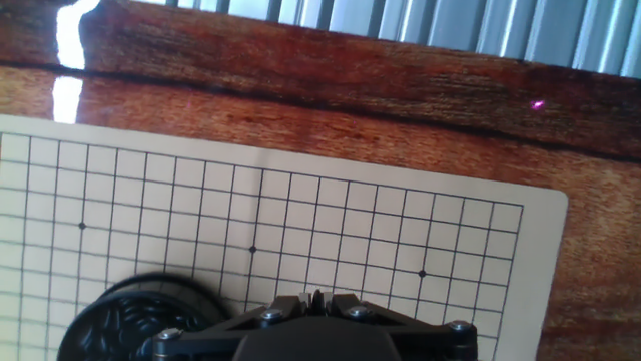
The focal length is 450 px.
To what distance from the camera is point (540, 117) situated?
1.190ft

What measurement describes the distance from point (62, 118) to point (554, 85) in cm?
39.3

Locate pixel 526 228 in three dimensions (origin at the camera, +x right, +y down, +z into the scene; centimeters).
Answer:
(16.5, 4.2, 37.1)

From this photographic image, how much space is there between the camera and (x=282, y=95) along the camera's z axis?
0.362 m

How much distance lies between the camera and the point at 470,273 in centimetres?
37.6

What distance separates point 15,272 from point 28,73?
164mm

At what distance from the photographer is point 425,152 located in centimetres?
36.7

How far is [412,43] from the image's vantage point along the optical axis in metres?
0.358

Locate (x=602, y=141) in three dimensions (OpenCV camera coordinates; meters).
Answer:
(0.224, -0.028, 0.365)

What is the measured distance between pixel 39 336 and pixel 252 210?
0.214 meters

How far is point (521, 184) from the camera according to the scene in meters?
0.368

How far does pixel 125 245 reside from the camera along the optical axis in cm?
37.6

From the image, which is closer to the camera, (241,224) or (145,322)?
(145,322)

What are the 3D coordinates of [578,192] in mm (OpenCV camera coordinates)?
(206, 13, 368)

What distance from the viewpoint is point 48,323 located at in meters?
0.384

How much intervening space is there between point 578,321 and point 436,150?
7.40 inches

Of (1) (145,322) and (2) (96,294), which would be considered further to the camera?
(2) (96,294)

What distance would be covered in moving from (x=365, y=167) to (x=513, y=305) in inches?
6.66

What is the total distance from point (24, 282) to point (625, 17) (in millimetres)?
533

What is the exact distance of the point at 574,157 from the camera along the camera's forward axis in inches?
14.40
